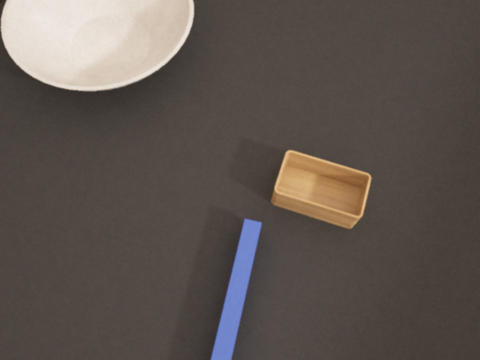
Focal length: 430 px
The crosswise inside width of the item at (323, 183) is 1.4 inches.
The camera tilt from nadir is 24°.
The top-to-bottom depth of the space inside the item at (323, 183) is 0.9 inches.
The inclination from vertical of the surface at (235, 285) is 90°.
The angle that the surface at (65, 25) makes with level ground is 39°.
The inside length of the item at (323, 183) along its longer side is 2.5 inches.
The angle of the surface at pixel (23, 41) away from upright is 43°.
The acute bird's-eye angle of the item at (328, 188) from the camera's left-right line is 18°.
